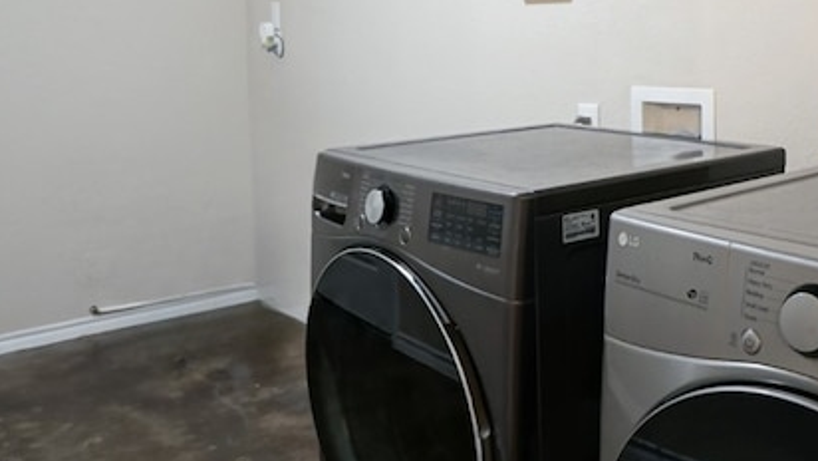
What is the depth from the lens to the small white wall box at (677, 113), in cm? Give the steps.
Opposite edges: (630, 113), (714, 116)
Actual span across the view ≈ 19.8 cm
Apparent span = √((714 - 630)² + (116 - 113)²) = 84 px
Focal length ≈ 910 px
Depth = focal length × actual span / apparent span = 910 × 19.8 / 84 = 214.5 cm
